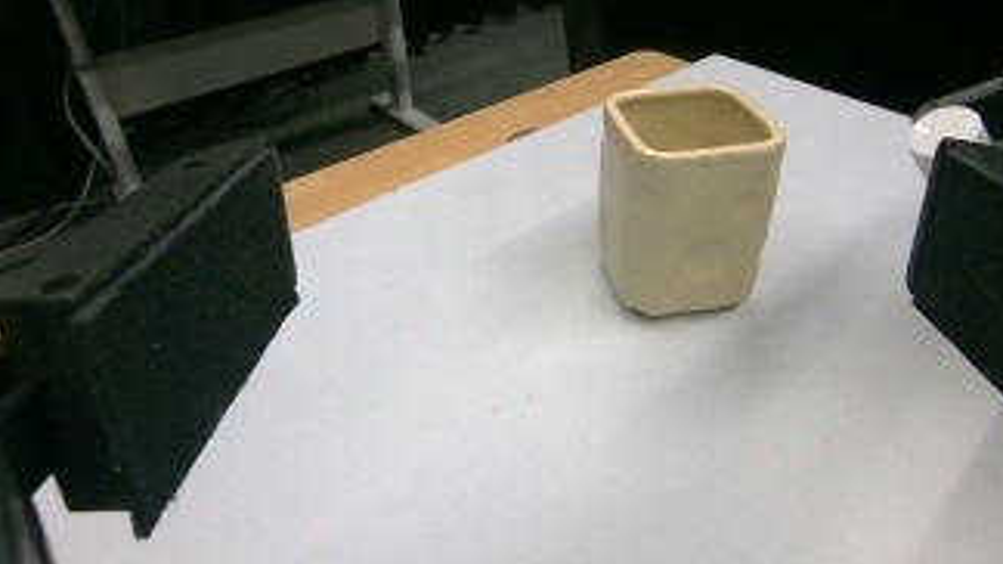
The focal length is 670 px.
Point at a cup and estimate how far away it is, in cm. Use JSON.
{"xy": [688, 202], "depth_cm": 33.5}
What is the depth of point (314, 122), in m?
2.089
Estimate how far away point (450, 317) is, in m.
0.388
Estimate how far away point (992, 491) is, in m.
0.288
